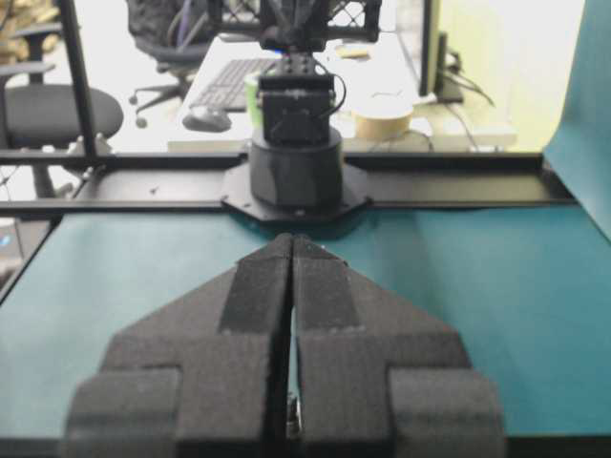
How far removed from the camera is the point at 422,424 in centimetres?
7.9

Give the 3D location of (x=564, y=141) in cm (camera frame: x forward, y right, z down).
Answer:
(75.2, 31.9, -11.7)

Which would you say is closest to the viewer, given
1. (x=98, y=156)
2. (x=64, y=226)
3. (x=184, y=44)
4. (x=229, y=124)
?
(x=64, y=226)

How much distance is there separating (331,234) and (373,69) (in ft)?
2.422

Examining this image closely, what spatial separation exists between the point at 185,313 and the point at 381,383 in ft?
0.117

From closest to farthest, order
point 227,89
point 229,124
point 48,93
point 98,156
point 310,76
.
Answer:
point 310,76 → point 98,156 → point 229,124 → point 227,89 → point 48,93

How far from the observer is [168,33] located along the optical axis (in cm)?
279.0

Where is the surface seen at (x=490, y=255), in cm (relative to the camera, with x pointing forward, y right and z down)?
(64.3, 19.5, 1.8)

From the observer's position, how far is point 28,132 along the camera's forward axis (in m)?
1.893

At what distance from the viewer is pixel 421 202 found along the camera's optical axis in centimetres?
74.0

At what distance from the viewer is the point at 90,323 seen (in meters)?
0.559

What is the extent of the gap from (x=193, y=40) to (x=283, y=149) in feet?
7.400

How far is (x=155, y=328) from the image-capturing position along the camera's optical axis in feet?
0.304

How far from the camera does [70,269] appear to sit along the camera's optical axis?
0.637 m

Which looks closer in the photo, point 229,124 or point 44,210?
point 44,210

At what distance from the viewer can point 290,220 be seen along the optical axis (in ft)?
2.229

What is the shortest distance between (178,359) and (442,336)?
37 millimetres

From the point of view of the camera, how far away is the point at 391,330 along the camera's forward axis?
0.301 ft

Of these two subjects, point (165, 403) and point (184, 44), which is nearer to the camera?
point (165, 403)

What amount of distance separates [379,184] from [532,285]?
0.261 m

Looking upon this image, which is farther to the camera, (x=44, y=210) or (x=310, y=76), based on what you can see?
(x=44, y=210)

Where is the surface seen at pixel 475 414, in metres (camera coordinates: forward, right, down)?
(0.079, 0.022, 0.022)

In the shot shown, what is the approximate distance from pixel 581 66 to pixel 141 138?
2816 mm
